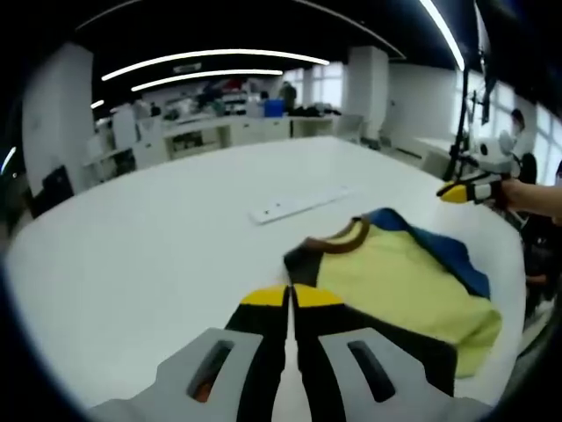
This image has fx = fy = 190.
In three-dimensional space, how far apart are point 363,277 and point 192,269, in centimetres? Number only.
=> 25.0
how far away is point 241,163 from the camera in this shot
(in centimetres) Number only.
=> 65.0
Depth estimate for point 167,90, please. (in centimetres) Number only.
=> 406.7
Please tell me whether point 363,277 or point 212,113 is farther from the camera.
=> point 212,113
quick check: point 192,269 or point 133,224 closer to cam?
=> point 192,269
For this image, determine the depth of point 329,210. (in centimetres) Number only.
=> 39.1
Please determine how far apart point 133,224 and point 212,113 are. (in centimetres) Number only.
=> 559.6
